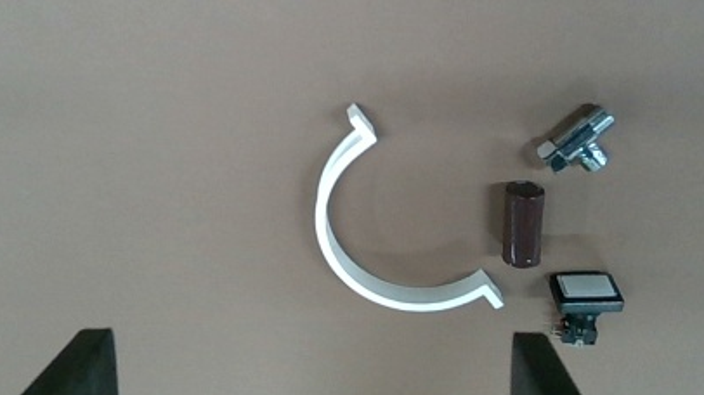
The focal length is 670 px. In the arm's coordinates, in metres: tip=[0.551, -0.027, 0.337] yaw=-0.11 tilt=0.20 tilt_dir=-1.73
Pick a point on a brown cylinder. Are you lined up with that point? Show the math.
Brown cylinder: pixel (526, 196)
Where the gripper would land: (344, 70)
Offset right in the image ≈ 0.133 m
Offset up in the image ≈ -0.094 m
Image right, in the arm's axes = (cos(yaw), sin(yaw)) = (cos(-0.11), sin(-0.11)) = (0.994, -0.110)
Image up, in the arm's axes = (-sin(yaw), cos(yaw)) = (0.110, 0.994)
Move = offset right × image right + offset up × image up = 0.133 × (0.994, -0.110) + (-0.094) × (0.110, 0.994) = (0.122, -0.108) m
New position = tip + move = (0.551, -0.027) + (0.122, -0.108) = (0.673, -0.135) m
Length of the move = √(0.122² + (-0.108)²) = 0.163 m
Lined up (within 0.02 m)? 0.163 ≥ 0.02, so no
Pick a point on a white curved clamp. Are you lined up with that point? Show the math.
White curved clamp: pixel (406, 298)
Where the gripper would land: (344, 70)
Offset right in the image ≈ 0.045 m
Offset up in the image ≈ -0.184 m
Image right, in the arm's axes = (cos(yaw), sin(yaw)) = (cos(-0.11), sin(-0.11)) = (0.994, -0.110)
Image up, in the arm's axes = (-sin(yaw), cos(yaw)) = (0.110, 0.994)
Move = offset right × image right + offset up × image up = 0.045 × (0.994, -0.110) + (-0.184) × (0.110, 0.994) = (0.024, -0.188) m
New position = tip + move = (0.551, -0.027) + (0.024, -0.188) = (0.575, -0.215) m
Length of the move = √(0.024² + (-0.188)²) = 0.190 m
Lined up (within 0.02 m)? 0.190 ≥ 0.02, so no
